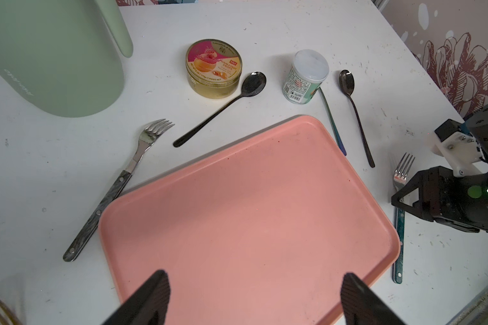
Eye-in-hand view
Query: Which edge of the photo, left or right, is the black spoon at pixel [354, 111] nearer to?
Result: Right.
Query: Scanning the picture right to left like Arabic text, which would you reach first, the black spoon at pixel [354, 111] or the dark-handled fork at pixel [120, 177]?
Result: The black spoon.
